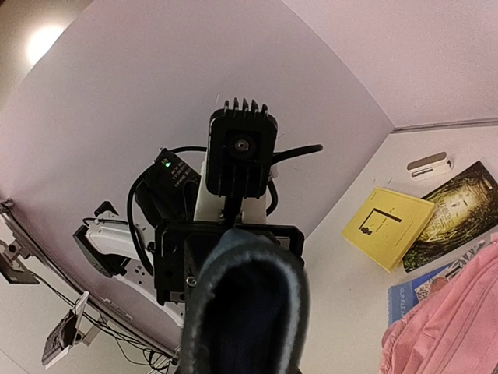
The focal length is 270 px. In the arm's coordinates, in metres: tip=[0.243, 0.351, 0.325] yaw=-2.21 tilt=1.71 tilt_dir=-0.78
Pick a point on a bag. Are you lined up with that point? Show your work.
Bag: pixel (448, 334)
Spot straight below the gripper: below the picture
Gap right in the picture ≈ 0.063 m
Gap up in the picture ≈ 0.068 m
Picture right, in the arm's axes = (cos(yaw), sin(yaw)) = (cos(-2.21), sin(-2.21)) = (-0.597, -0.803)
Picture up, in the arm's axes = (-sin(yaw), cos(yaw)) = (0.803, -0.597)
Move = gap right * picture right + gap up * picture up = 0.063 * (-0.597, -0.803) + 0.068 * (0.803, -0.597) = (0.017, -0.091) m
Target = tip + move = (0.243, 0.351) + (0.017, -0.091) = (0.260, 0.260) m
Length of the move = sqrt(0.017^2 + (-0.091)^2) = 0.093 m
Lined up (within 0.02 m)? 0.093 >= 0.02, so no
